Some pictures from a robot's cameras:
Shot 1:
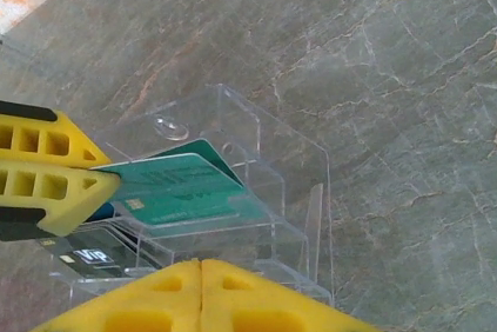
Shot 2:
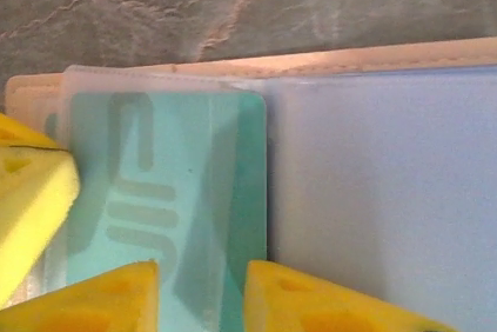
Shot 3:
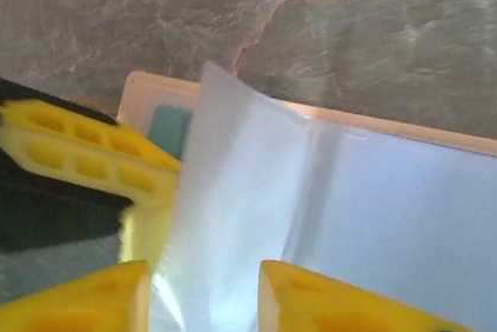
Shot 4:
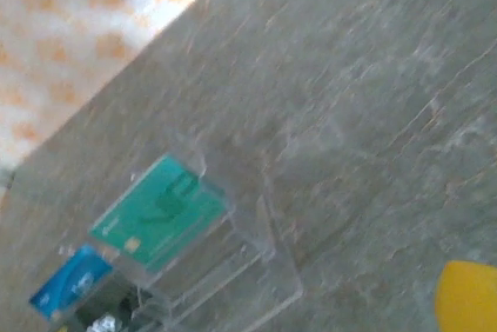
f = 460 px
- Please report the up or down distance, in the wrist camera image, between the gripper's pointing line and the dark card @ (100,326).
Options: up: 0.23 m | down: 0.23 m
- down: 0.23 m
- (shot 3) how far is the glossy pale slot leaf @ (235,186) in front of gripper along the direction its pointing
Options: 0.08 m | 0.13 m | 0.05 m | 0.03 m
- 0.05 m
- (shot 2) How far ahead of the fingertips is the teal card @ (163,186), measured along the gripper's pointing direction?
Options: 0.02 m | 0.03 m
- 0.02 m
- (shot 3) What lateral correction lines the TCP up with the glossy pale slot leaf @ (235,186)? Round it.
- right: 0.01 m
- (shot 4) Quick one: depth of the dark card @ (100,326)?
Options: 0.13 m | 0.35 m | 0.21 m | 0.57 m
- 0.35 m
